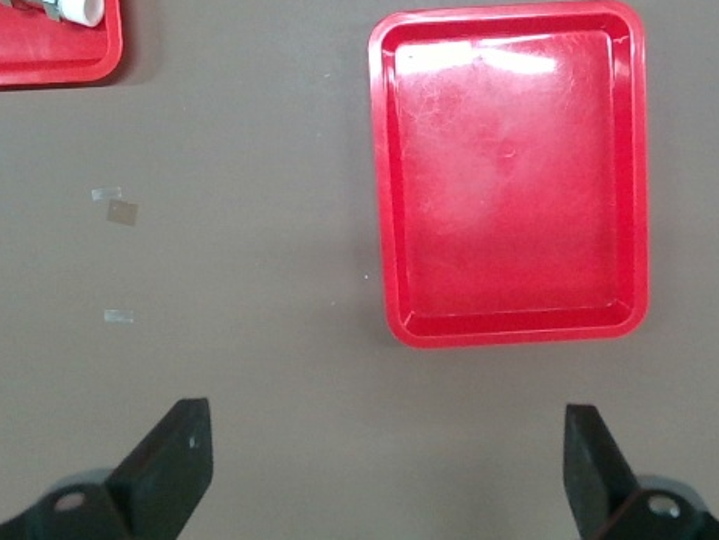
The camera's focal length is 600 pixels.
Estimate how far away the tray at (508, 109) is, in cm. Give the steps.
Physical size ~ 33.0 cm
Opposite edges: (504, 7), (522, 341)
Apparent size = sqrt((522 - 504)**2 + (341 - 7)**2) = 334 px
Depth = focal length * physical size / apparent size = 600 * 33.0 / 334 = 59.3 cm
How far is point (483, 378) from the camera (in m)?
0.647
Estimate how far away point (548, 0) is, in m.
0.599
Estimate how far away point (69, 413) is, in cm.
65.4
